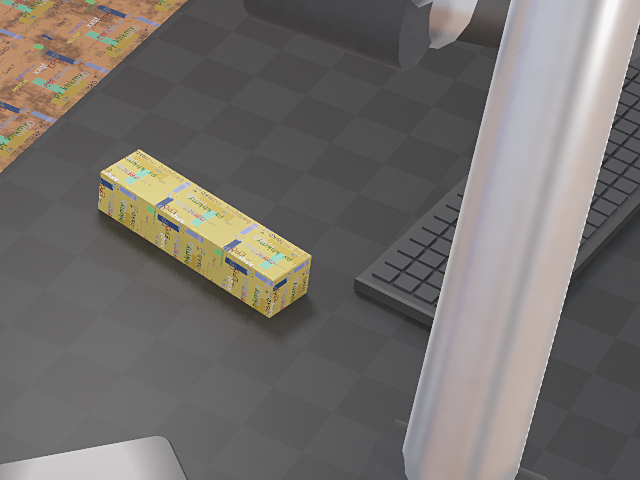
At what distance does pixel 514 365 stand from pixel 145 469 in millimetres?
377

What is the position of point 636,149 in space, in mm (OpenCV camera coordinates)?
(268, -77, 2000)

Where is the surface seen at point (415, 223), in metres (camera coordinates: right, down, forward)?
(0.077, -0.013, 1.892)

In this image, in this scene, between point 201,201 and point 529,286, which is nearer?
point 529,286

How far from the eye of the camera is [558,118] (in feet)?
4.23

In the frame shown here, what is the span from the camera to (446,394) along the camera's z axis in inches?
54.54

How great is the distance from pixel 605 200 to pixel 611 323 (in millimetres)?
140

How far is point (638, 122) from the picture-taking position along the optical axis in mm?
2031

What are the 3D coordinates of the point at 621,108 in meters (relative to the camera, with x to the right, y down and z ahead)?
(0.261, -0.114, 2.045)

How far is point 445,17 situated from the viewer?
141.6cm

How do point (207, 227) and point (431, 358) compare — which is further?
point (207, 227)

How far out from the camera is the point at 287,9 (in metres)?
1.39

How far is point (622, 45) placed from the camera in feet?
4.19

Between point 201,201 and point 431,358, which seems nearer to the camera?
point 431,358

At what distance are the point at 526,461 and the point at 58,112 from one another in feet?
6.49

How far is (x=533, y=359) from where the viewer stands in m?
1.37

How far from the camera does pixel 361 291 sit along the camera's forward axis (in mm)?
1835

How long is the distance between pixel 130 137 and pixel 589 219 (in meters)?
0.39

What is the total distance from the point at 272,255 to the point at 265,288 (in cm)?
2.8

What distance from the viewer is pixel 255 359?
1764 millimetres

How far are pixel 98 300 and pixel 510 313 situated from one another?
20.75 inches
